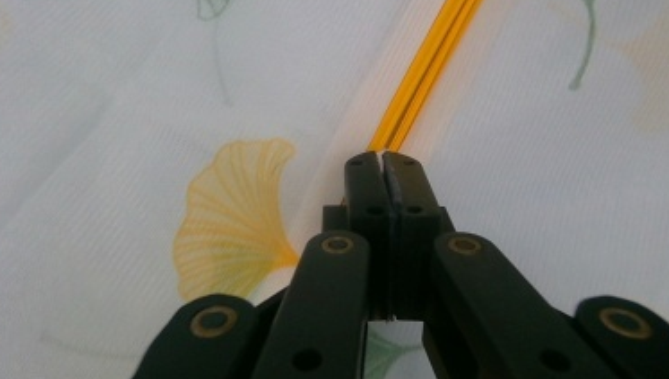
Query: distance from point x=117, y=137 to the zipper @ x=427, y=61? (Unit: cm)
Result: 9.2 cm
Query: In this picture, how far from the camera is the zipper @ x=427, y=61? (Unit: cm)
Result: 11.9 cm
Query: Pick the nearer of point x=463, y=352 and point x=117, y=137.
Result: point x=463, y=352
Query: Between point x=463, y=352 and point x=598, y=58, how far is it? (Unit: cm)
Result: 11.3 cm
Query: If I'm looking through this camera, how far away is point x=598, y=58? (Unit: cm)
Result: 12.2 cm
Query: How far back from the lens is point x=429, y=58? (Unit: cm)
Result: 11.9 cm
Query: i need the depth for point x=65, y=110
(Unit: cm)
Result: 10.9 cm
